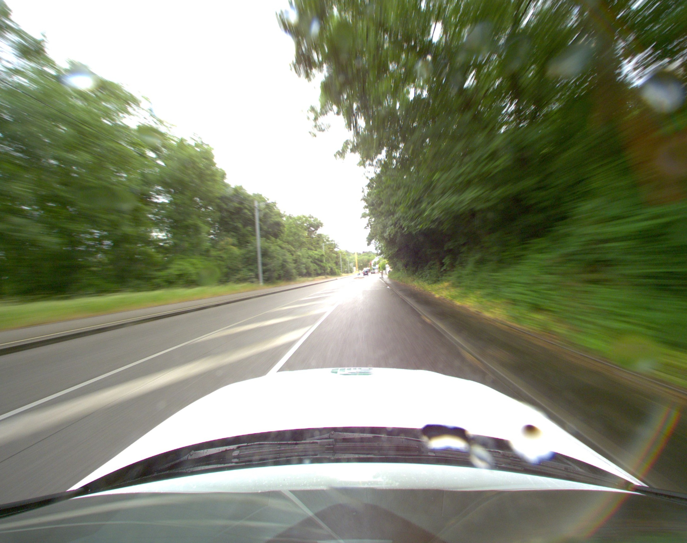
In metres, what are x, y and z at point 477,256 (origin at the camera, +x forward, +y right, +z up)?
(11.38, 5.72, 0.57)

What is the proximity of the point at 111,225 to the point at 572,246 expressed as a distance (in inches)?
829

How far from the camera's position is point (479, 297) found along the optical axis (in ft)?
29.7

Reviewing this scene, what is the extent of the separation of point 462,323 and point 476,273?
529 cm

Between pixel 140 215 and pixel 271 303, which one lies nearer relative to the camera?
pixel 271 303

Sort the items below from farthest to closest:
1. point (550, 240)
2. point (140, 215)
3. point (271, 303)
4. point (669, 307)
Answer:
point (140, 215) → point (271, 303) → point (550, 240) → point (669, 307)

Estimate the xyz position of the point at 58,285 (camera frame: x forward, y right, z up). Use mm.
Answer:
(15837, -17839, -956)

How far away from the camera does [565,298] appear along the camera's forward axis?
495cm

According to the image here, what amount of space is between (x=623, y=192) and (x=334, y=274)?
71.6m

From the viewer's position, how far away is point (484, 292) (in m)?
7.66

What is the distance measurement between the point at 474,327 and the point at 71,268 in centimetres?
2206

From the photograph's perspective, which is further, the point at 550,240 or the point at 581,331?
the point at 550,240

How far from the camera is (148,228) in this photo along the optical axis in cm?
1779

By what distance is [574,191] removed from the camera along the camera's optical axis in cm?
582

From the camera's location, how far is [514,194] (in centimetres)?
707

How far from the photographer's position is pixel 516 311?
5.83 m

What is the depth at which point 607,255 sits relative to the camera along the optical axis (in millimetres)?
4371

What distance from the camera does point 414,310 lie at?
31.8ft

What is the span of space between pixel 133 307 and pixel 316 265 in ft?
146

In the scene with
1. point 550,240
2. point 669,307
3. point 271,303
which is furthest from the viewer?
point 271,303

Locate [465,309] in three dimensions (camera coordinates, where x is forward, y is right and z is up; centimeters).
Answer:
(840, 384, -129)

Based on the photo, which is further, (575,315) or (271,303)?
(271,303)

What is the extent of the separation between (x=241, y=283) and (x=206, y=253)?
13.5ft
